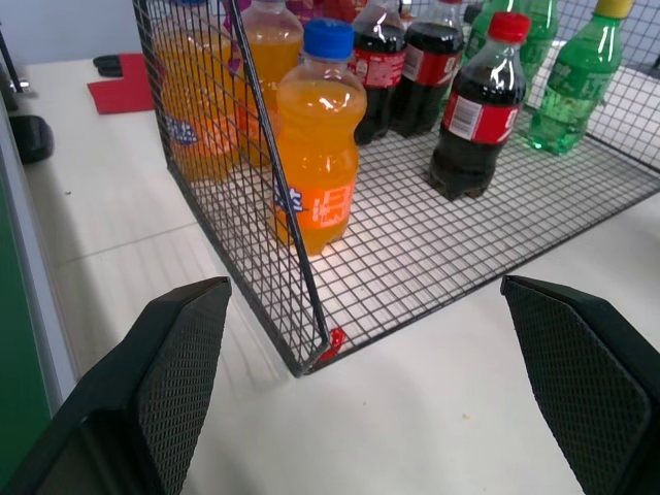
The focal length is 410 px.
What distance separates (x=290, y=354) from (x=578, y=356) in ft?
0.62

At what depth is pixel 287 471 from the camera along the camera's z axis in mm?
202

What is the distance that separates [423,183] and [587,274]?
0.16 m

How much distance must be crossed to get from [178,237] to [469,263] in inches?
8.92

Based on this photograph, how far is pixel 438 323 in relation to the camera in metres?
0.28

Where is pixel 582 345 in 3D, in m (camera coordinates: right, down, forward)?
(0.046, 0.017, 0.074)

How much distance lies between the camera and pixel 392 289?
0.962 ft

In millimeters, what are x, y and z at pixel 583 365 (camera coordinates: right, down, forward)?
(46, 21, 73)

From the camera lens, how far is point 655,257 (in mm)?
344

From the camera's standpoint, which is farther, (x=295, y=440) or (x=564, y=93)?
(x=564, y=93)

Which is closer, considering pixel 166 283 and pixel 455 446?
pixel 455 446

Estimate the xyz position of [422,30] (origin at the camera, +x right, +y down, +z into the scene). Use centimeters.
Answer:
(8.7, -21.1, 37.9)

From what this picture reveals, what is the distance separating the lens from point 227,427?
0.21 m

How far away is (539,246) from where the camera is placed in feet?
1.11

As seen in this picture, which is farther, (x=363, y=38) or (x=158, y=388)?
(x=363, y=38)

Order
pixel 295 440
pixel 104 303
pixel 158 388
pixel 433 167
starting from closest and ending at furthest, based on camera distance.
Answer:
pixel 158 388 < pixel 295 440 < pixel 104 303 < pixel 433 167

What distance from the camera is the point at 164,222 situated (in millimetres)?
321

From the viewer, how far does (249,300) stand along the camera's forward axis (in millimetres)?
275

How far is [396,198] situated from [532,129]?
0.21 meters

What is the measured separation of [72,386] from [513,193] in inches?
15.12

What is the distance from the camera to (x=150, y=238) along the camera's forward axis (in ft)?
1.01

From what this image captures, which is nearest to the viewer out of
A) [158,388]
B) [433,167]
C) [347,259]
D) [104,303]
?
[158,388]

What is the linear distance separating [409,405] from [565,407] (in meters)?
0.17
